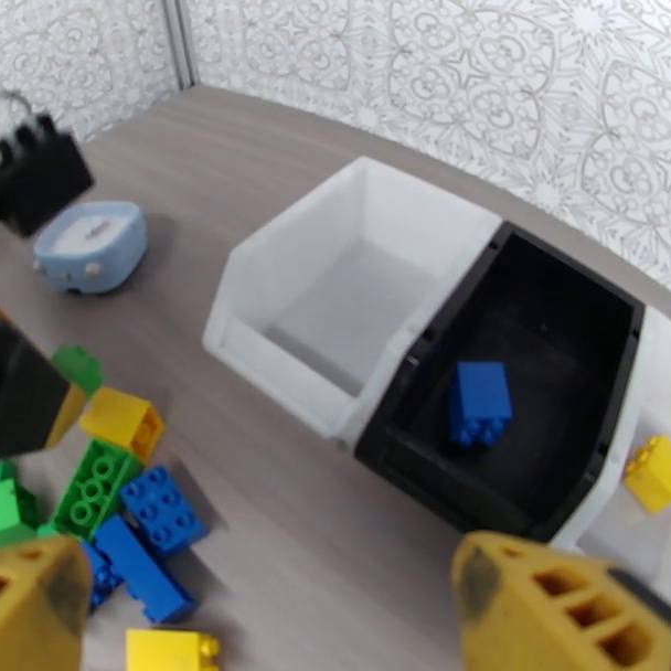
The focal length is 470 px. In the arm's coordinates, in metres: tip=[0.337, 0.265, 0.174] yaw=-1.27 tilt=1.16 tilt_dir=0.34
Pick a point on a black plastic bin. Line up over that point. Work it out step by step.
Black plastic bin: at (457, 468)
Spot straight below the gripper: (313, 617)
Offset right in the picture ≈ 0.078 m
Offset up in the picture ≈ 0.066 m
Picture right, in the arm's axes = (cos(yaw), sin(yaw)) = (cos(-1.27), sin(-1.27)) = (0.296, -0.955)
Picture up, in the arm's axes = (-sin(yaw), cos(yaw)) = (0.955, 0.296)
Move = offset right × picture right + offset up × picture up = 0.078 × (0.296, -0.955) + 0.066 × (0.955, 0.296) = (0.086, -0.055) m
Goal = tip + move = (0.337, 0.265) + (0.086, -0.055) = (0.423, 0.210) m
Length of the move = √(0.086² + (-0.055)²) = 0.102 m
Already lined up (within 0.02 m)? 0.102 ≥ 0.02, so no
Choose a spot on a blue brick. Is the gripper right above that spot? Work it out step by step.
Blue brick: at (480, 401)
Spot straight below the gripper: (313, 617)
Offset right in the picture ≈ 0.103 m
Offset up in the picture ≈ 0.109 m
Picture right, in the arm's axes = (cos(yaw), sin(yaw)) = (cos(-1.27), sin(-1.27)) = (0.296, -0.955)
Picture up, in the arm's axes = (-sin(yaw), cos(yaw)) = (0.955, 0.296)
Move = offset right × picture right + offset up × picture up = 0.103 × (0.296, -0.955) + 0.109 × (0.955, 0.296) = (0.135, -0.066) m
Goal = tip + move = (0.337, 0.265) + (0.135, -0.066) = (0.472, 0.199) m
Length of the move = √(0.135² + (-0.066)²) = 0.150 m
Lined up (within 0.02 m)? 0.150 ≥ 0.02, so no
